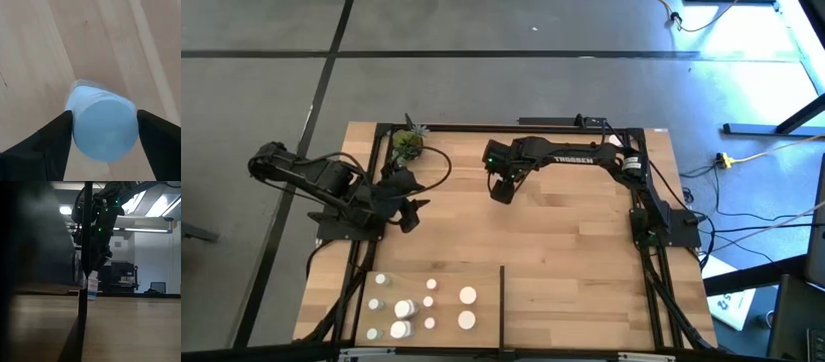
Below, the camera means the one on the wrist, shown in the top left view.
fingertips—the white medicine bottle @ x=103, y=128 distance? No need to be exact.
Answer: 2 cm.
